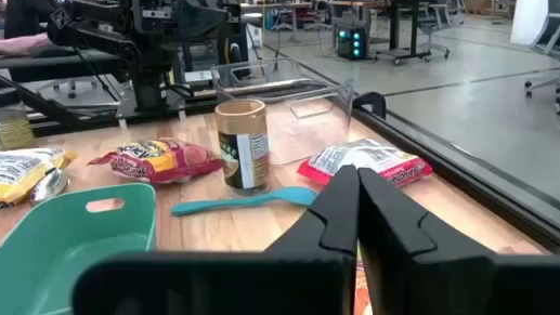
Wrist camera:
Input: does the tool need to go right to center on the teal rectangular plastic bin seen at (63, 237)
Answer yes or no.
Output: No
Input: If the gripper moves 10cm in the direction it points, is it still short of the teal rectangular plastic bin, or not? Answer yes or no.
Output: Yes
